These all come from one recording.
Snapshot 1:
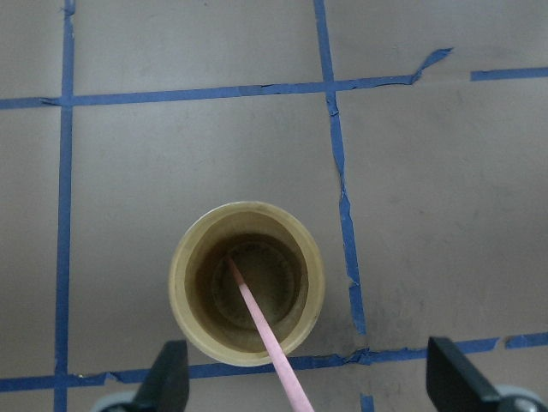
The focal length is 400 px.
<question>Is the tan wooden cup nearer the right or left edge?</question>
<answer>left</answer>
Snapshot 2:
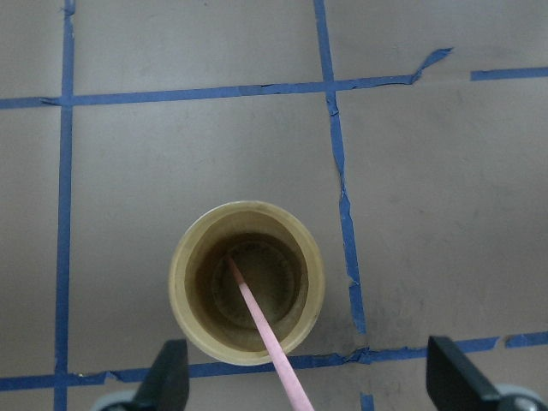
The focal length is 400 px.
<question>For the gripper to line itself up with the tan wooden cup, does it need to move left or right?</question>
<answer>left</answer>
